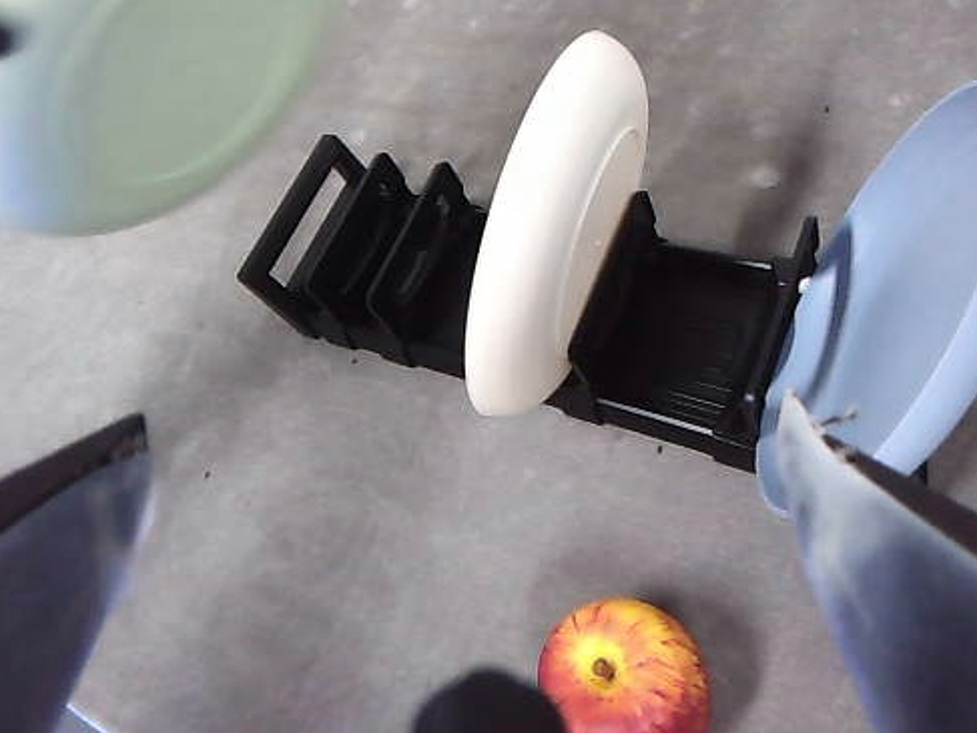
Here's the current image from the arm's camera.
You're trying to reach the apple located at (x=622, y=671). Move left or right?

right

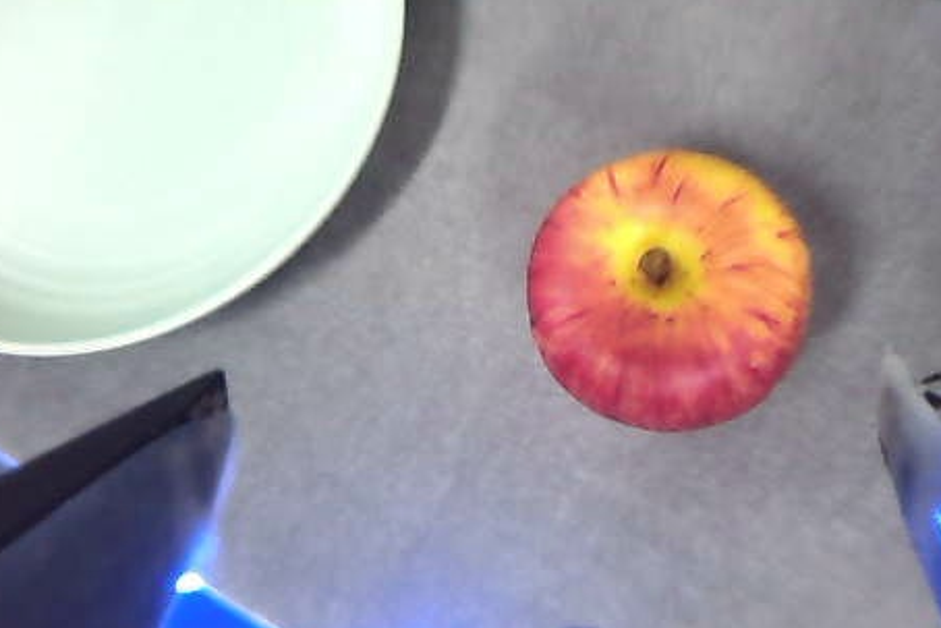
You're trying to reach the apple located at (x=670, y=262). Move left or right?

right

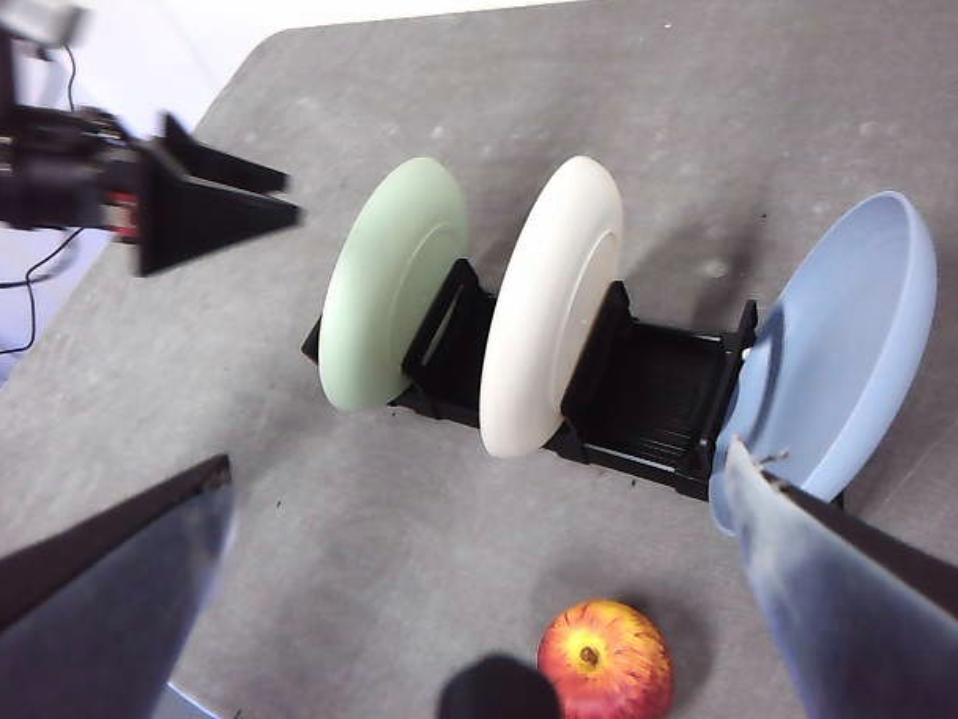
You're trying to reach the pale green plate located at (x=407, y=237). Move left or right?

left

